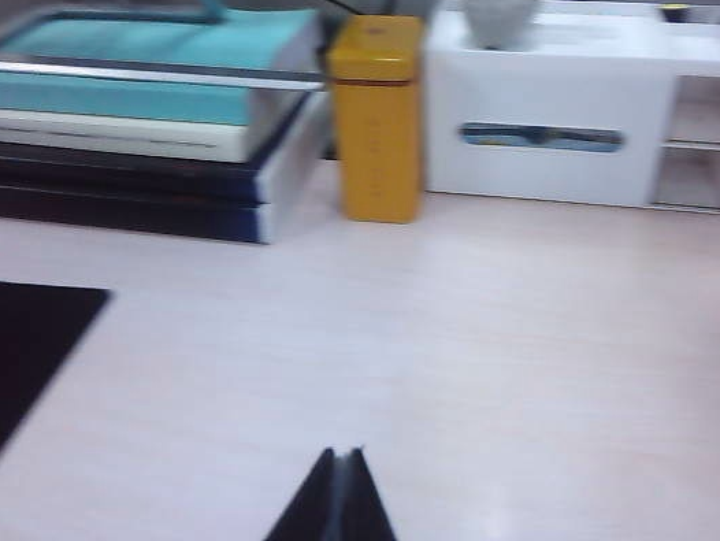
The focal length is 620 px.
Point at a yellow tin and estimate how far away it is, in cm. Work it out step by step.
Location: (374, 117)
Edges: (373, 221), (375, 15)
Size in the image = sqrt((375 - 373)^2 + (221 - 15)^2) = 206 px
Actual size ≈ 15.2 cm
Depth = focal length * actual size / size in the image = 620 * 15.2 / 206 = 45.7 cm
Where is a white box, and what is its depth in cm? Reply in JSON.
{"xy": [597, 110], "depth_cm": 44.3}
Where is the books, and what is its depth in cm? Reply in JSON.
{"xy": [117, 117], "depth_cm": 47.7}
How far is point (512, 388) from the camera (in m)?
0.345
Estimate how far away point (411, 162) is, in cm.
44.9
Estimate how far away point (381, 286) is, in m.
0.417
